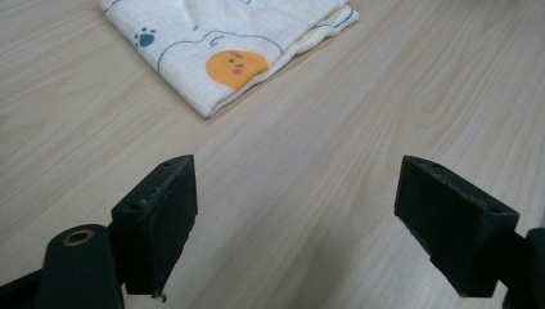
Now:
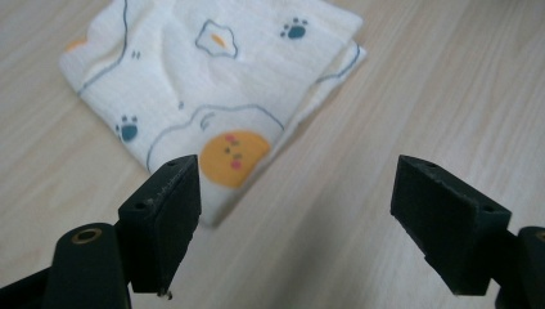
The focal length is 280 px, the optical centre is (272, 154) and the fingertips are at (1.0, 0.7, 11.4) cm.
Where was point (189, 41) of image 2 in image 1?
out of view
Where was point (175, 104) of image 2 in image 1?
[190, 27]
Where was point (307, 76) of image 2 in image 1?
[307, 19]
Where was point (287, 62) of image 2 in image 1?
[291, 9]
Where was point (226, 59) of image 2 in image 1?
[240, 1]
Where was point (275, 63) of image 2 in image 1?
[281, 9]
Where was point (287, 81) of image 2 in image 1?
[290, 20]
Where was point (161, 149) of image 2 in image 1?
[173, 53]
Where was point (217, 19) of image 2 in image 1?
out of view
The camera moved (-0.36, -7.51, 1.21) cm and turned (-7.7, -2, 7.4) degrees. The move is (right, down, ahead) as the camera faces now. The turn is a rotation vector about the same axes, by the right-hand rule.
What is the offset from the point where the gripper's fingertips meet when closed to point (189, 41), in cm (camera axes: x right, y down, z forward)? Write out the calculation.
Same point in image 1: out of view, so can't triangulate
Depth ≈ 18.6 cm
Right of the camera = (x − centre x) × depth ÷ focal length = (189 − 272) × 18.6 ÷ 280 = -5.5 cm
Down from the camera = (y − centre y) × depth ÷ focal length = (41 − 154) × 18.6 ÷ 280 = -7.5 cm
Offset = (right, down, depth) − fingertips = (-5.5, -7.5, 18.6) − (1.0, 0.7, 11.4) = (-6.5, -8.2, 7.2) cm
Is that point where the fingertips would close? no
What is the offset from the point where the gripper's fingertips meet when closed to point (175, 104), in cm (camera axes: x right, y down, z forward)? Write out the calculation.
Same point in image 1: (190, 27)
Lens distortion: small
Corrected for the turn = (190, 27) rotated by (7.7, 2, -7.4) degrees = (176, -8)
Shift in y = -8 − 104 = -112 px
Pixels from centre = -8 − 154 = -162 px
Depth = (focal length × move down − pixels from centre × move ahead) ÷ shift = (280 × (-7.51) − (-162) × 1.21) ÷ (-112) = (-2102.8 − (-196.02)) ÷ (-112) = -1906.78 ÷ (-112) = 17.0 cm
Right of the camera = (x − centre x) × depth ÷ focal length = (175 − 272) × 17.0 ÷ 280 = -5.9 cm
Down from the camera = (y − centre y) × depth ÷ focal length = (104 − 154) × 17.0 ÷ 280 = -3.0 cm
Offset = (right, down, depth) − fingertips = (-5.9, -3.0, 17.0) − (1.0, 0.7, 11.4) = (-6.9, -3.7, 5.6) cm
Is that point where the fingertips would close? no
